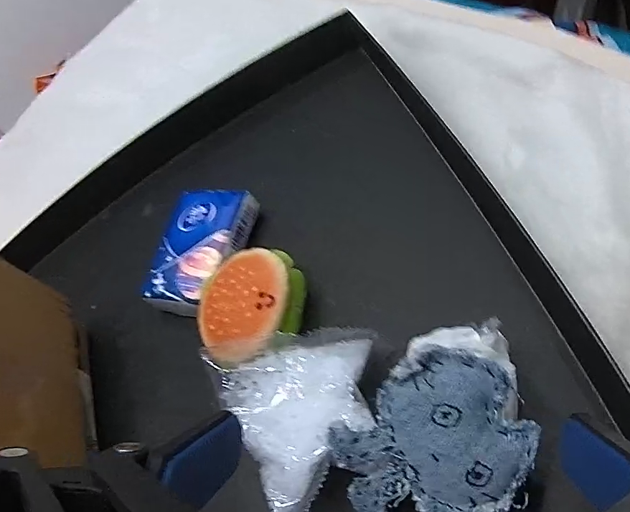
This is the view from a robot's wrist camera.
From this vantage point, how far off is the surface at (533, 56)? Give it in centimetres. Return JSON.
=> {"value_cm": 25.6}
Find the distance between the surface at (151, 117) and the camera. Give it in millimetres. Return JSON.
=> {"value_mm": 409}
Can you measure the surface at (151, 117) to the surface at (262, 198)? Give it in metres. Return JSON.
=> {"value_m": 0.177}
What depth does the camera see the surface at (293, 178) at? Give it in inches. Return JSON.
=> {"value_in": 11.3}
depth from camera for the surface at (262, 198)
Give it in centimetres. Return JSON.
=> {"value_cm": 29.0}
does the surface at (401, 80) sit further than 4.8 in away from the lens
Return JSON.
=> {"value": true}
